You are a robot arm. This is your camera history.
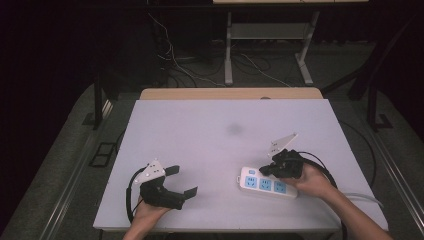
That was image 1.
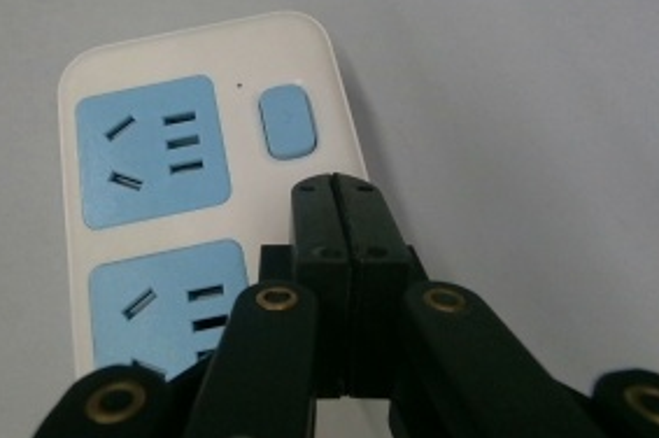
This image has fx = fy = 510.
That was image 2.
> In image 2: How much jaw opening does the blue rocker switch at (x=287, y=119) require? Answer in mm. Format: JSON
{"value_mm": 11}
